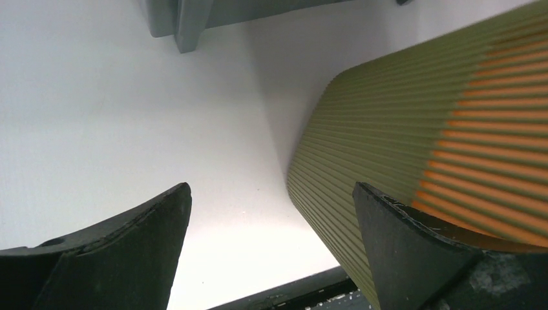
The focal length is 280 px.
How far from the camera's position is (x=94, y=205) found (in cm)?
26.5

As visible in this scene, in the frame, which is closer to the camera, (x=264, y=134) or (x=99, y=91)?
(x=99, y=91)

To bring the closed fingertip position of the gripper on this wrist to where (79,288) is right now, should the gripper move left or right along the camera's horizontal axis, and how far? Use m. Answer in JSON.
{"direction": "left", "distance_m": 0.045}

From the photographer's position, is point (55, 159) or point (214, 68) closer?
point (55, 159)

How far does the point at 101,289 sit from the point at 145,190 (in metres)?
0.23

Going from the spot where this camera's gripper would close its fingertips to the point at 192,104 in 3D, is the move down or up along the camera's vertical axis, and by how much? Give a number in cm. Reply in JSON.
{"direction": "up", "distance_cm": 7.3}

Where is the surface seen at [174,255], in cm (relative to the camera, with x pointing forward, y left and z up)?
(12.4, 4.5, -4.5)

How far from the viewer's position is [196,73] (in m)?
0.30

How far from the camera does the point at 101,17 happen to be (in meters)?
0.26

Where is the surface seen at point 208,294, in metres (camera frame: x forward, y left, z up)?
(0.307, 0.074, -0.153)

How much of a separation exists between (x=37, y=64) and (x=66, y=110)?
45 mm

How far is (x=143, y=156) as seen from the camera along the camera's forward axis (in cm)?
28.0

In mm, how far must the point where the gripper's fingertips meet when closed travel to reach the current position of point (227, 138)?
175

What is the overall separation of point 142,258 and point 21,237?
238 millimetres

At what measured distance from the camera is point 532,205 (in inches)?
4.43

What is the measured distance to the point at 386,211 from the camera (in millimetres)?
106

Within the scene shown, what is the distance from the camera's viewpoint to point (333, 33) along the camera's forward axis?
361 millimetres

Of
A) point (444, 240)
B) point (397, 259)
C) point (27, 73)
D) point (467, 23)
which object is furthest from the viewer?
point (467, 23)

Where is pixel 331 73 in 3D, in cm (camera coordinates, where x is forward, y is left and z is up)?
(36.1, -7.4, 10.7)

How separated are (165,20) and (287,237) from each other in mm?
266

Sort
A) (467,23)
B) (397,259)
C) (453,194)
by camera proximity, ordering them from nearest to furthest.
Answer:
(397,259)
(453,194)
(467,23)

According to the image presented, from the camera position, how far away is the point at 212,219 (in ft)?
1.01

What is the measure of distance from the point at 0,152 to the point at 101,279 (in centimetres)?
25.6

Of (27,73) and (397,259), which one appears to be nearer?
(397,259)

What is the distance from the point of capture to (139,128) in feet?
0.91

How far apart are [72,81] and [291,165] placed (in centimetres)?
23.7

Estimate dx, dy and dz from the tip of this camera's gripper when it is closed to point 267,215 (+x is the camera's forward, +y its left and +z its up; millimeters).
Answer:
(182, 7, -53)
